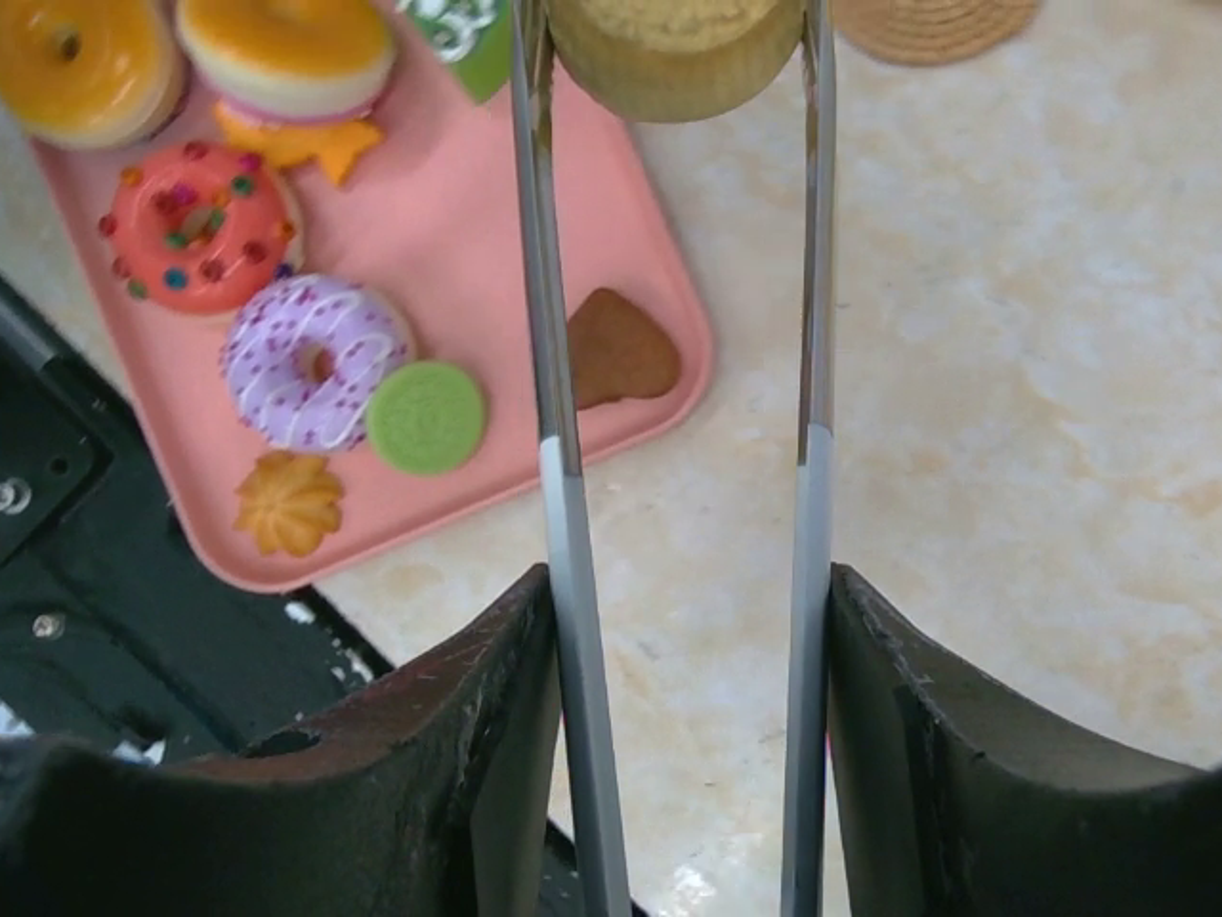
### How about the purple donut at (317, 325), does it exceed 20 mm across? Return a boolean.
true

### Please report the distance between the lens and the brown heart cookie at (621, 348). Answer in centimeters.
32.0 cm

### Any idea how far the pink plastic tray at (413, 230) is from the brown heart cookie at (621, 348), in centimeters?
9.9 cm

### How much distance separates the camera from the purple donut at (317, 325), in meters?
0.301 m

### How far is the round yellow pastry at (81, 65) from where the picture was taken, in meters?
0.301 m

